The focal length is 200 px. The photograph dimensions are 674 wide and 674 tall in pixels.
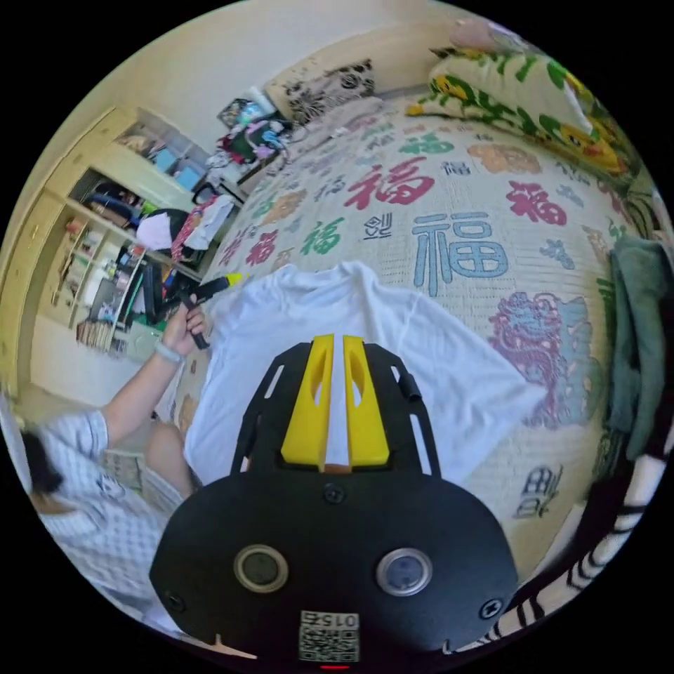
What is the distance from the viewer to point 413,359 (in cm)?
23.0

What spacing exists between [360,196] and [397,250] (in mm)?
213

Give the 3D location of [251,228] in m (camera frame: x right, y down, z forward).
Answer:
(-0.343, -0.446, 0.665)

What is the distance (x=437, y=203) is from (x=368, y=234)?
5.58 inches

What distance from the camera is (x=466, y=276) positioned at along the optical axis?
0.223 metres

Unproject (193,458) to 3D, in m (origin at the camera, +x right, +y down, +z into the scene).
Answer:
(-0.421, 0.342, 0.418)

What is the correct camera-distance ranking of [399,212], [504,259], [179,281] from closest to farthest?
1. [504,259]
2. [399,212]
3. [179,281]

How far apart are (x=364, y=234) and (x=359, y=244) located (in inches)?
1.02

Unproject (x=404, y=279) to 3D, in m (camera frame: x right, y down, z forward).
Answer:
(0.096, -0.089, 0.268)

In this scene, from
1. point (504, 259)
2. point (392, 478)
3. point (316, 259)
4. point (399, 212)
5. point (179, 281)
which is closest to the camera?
point (392, 478)

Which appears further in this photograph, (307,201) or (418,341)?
(307,201)

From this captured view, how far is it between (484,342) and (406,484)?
215 millimetres

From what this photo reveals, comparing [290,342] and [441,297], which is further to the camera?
[290,342]

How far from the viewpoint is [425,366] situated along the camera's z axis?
221 millimetres

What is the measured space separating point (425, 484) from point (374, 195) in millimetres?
481

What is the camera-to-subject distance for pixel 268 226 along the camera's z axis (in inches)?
22.60

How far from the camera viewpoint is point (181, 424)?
50.9cm

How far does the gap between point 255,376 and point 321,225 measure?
361 mm

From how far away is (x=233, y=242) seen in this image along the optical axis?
0.742 meters

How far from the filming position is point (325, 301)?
0.327m

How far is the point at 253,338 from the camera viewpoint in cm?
41.0

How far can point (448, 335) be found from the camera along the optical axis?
0.709ft

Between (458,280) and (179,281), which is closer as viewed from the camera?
(458,280)
